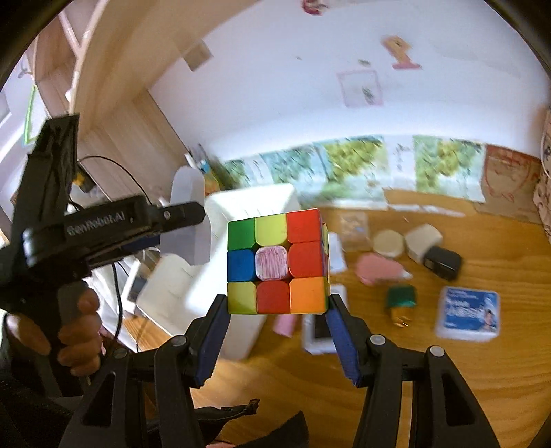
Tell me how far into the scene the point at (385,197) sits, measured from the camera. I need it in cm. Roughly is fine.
37 centimetres

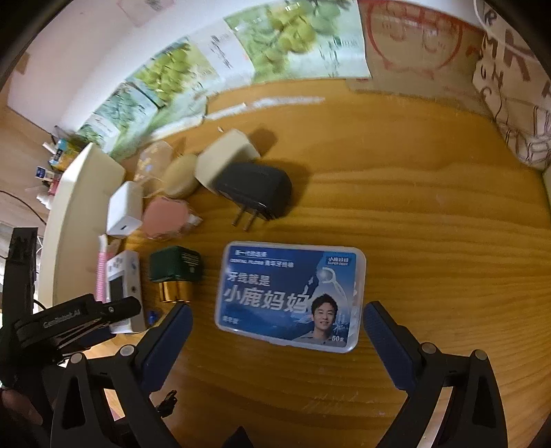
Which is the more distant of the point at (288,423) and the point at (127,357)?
the point at (288,423)

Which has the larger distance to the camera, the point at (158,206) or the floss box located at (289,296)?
the point at (158,206)

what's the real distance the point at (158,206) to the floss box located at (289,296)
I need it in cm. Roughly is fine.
17 centimetres

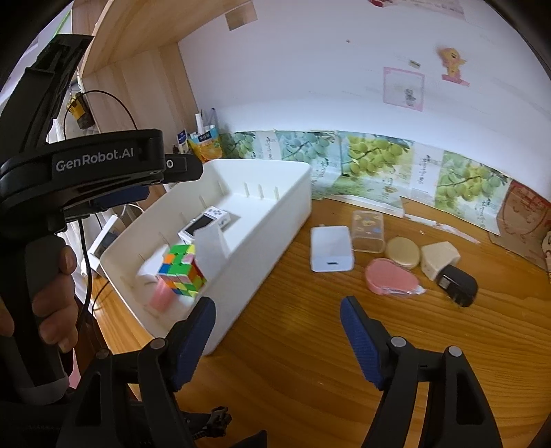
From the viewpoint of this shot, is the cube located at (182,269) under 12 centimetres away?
no

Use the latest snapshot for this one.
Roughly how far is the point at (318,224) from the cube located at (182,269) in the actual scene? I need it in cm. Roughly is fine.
22 centimetres

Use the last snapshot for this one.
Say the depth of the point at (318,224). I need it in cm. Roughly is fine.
34 centimetres

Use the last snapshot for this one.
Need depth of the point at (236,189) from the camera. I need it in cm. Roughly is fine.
45 centimetres

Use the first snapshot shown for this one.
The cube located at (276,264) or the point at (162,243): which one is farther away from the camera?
the point at (162,243)

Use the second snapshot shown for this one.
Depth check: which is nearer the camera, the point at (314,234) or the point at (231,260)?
the point at (231,260)

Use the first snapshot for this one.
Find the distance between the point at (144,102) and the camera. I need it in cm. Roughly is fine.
44 centimetres

